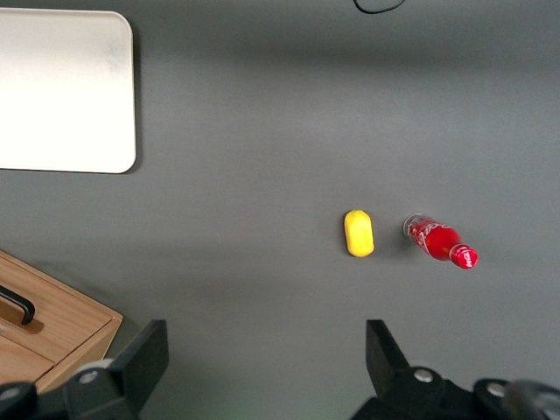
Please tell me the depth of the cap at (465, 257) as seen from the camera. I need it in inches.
Around 16.3 inches.
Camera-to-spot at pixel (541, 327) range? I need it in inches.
24.3 inches.
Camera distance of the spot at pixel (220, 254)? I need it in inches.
Close to 24.2 inches.
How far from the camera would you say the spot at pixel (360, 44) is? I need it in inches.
About 21.8 inches.
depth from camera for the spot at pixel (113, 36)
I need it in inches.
Maybe 22.1 inches.
